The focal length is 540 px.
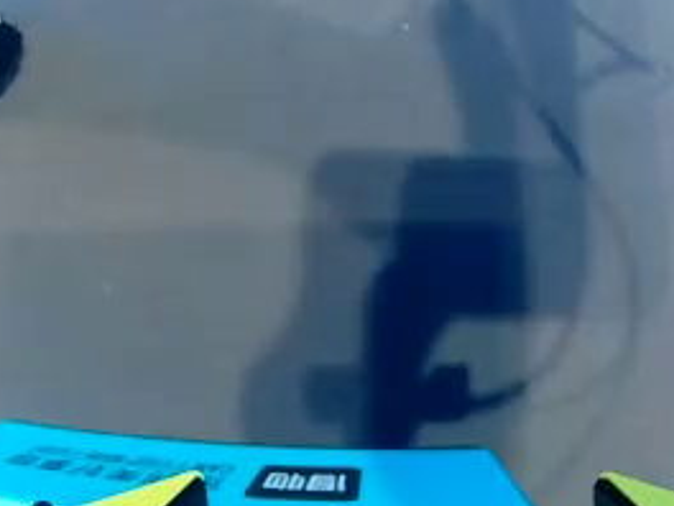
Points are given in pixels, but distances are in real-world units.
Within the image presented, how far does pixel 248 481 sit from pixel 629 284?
271 millimetres

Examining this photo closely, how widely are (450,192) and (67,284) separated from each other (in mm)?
276

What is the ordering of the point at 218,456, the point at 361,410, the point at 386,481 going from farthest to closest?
1. the point at 361,410
2. the point at 218,456
3. the point at 386,481

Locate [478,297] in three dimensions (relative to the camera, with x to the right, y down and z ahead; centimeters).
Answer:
(8.9, 2.8, 33.4)

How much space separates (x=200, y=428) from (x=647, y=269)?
0.322 m

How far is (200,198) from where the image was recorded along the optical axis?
355 millimetres

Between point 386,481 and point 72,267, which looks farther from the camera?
point 72,267

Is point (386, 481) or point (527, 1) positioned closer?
point (386, 481)

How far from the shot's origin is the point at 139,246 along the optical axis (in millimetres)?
355

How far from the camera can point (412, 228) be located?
0.341 metres

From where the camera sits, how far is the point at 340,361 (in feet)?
1.103

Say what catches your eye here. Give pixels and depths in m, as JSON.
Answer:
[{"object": "blue shoebox", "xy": [435, 481], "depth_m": 0.261}]

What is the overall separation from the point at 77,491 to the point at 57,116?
0.279 meters

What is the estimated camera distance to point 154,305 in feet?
1.148

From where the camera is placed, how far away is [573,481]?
0.315m

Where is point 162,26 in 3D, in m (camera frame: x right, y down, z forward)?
(-0.137, -0.171, 0.372)

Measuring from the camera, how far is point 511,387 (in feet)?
1.069

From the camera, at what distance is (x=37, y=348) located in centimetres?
35.5
